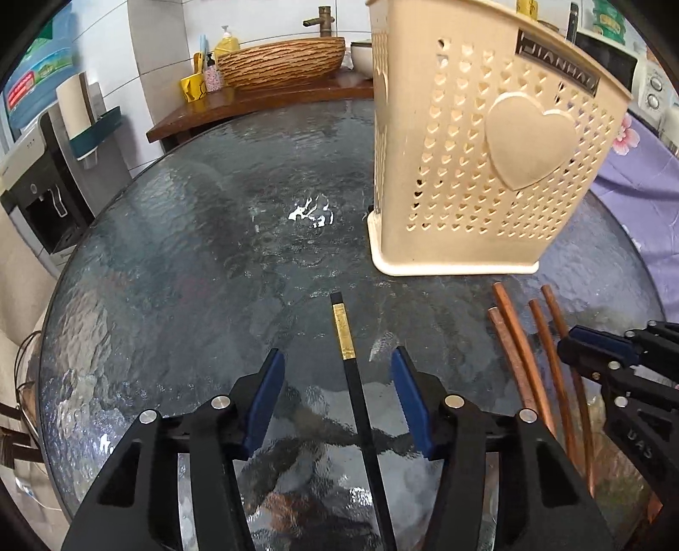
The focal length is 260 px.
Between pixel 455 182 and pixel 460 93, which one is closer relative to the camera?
pixel 460 93

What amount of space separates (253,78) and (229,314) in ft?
2.201

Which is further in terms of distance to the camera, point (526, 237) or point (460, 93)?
point (526, 237)

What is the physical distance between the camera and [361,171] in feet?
0.792

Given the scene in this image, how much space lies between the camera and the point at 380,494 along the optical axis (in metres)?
0.091

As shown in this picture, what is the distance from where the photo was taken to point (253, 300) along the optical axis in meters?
0.156

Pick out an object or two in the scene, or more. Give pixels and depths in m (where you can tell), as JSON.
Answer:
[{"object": "black chopstick", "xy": [359, 407], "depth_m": 0.118}, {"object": "striped woven-look basin", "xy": [282, 59]}, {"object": "glass table", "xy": [191, 254]}]

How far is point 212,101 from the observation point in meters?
0.563

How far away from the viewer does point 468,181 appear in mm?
104

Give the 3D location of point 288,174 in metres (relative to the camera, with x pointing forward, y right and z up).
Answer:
(0.242, -0.051, 0.111)

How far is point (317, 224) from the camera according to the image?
0.638 ft

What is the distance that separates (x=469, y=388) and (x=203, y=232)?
8.84 inches

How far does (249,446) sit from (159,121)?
89.9 cm

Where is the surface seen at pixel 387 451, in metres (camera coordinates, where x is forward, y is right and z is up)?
(0.104, 0.023, -0.079)

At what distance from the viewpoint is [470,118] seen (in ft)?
0.254

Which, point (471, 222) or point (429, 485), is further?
point (471, 222)

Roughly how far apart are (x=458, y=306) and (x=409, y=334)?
0.124 ft

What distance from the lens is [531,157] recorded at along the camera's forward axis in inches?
3.34
